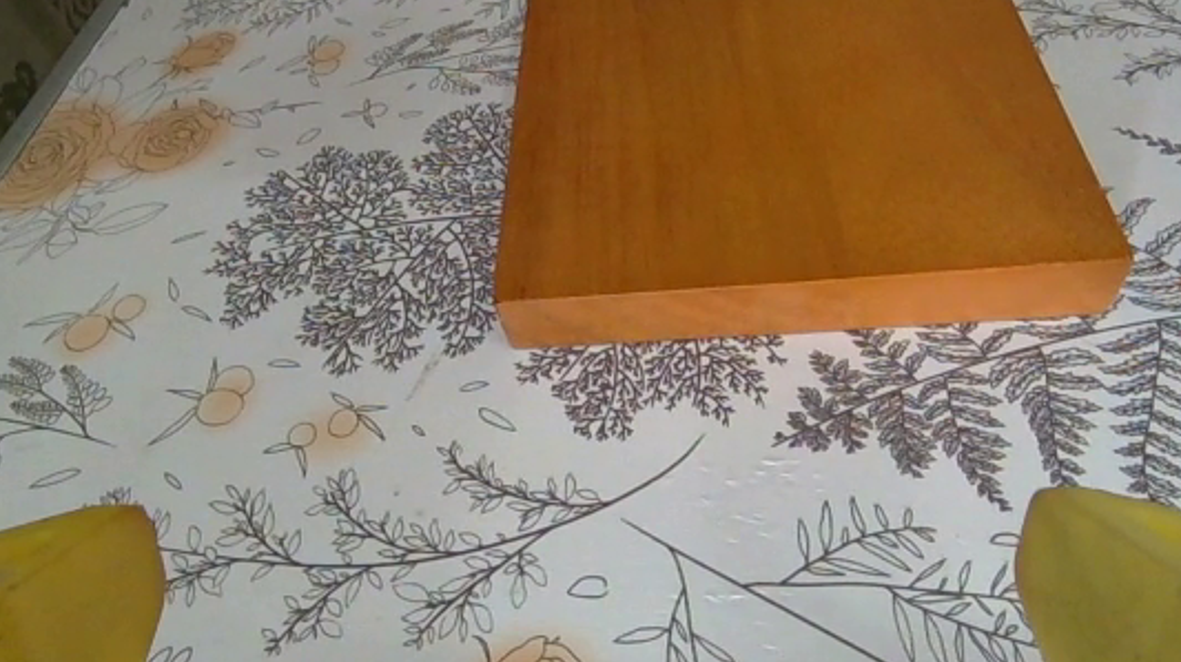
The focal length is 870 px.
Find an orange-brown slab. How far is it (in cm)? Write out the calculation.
Location: (785, 69)
Edges: (519, 67), (1028, 37)
Apparent size = √((1028 - 519)² + (67 - 37)²) = 510 px
True size ≈ 11.9 cm
Depth = focal length × true size / apparent size = 870 × 11.9 / 510 = 20.3 cm
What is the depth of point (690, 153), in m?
0.190
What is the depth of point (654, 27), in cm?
22.0
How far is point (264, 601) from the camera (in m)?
0.161
